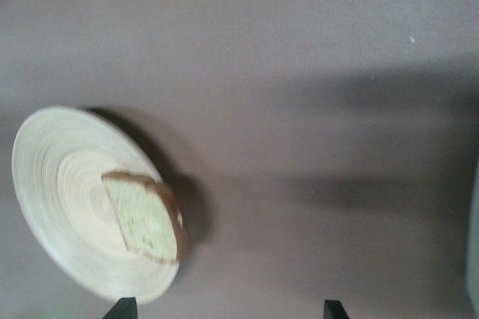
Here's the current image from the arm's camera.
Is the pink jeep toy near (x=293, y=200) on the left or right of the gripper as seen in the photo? not visible
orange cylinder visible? no
left or right to line up w/ the plate near (x=60, y=178)? left
